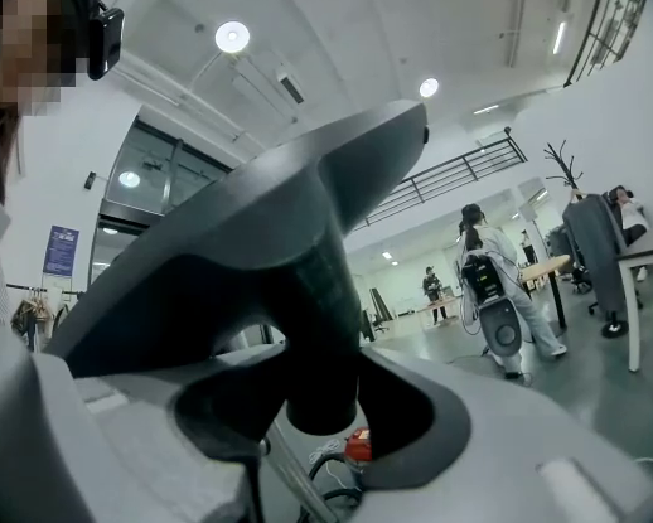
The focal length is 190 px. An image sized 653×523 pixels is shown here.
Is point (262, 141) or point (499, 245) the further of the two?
point (262, 141)

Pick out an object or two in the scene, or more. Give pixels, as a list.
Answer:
- red vacuum canister [354,446]

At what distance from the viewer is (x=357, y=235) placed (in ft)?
16.791

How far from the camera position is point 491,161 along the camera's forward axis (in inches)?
145.92

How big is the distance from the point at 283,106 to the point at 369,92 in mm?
2398

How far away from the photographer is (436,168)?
14.185ft

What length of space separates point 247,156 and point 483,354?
5475mm

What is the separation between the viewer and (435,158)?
4.417 meters

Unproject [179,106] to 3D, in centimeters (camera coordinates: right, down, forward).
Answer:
(-256.2, -269.2, 220.3)

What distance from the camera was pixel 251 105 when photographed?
3169 millimetres

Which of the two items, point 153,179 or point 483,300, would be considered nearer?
point 483,300

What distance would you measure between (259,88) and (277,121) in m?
0.942

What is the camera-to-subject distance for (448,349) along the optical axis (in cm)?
242.2

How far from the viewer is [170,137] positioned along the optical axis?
2536 mm

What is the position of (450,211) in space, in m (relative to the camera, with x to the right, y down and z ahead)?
(3.015, -1.198, 4.064)

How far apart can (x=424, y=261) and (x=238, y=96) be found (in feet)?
23.718

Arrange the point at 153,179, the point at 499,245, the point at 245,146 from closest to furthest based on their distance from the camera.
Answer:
the point at 499,245
the point at 153,179
the point at 245,146

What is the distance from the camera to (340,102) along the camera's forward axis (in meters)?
4.054
